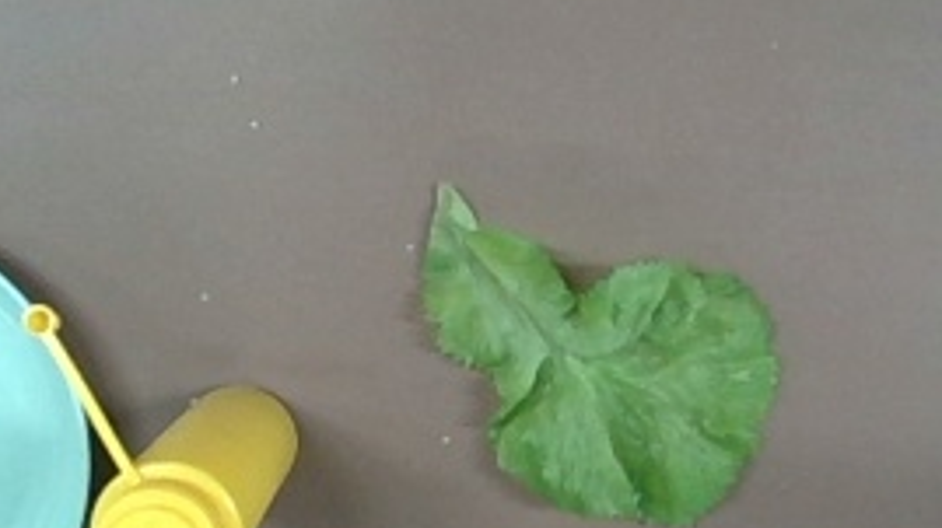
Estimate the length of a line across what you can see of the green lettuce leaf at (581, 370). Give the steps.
True span ≈ 14.5 cm
Edge pixels: (432, 324), (763, 428)
Span in pixels = √((763 − 432)² + (428 − 324)²) = 347 px
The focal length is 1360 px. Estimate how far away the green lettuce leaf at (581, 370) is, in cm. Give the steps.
Depth = focal length × true span / span in pixels = 1360 × 14.5 / 347 = 56.8 cm
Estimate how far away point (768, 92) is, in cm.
55.9
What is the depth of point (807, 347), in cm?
57.3
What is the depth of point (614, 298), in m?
0.56
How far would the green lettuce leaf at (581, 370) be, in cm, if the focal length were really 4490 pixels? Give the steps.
Depth = focal length × true span / span in pixels = 4490 × 14.5 / 347 = 187.6 cm
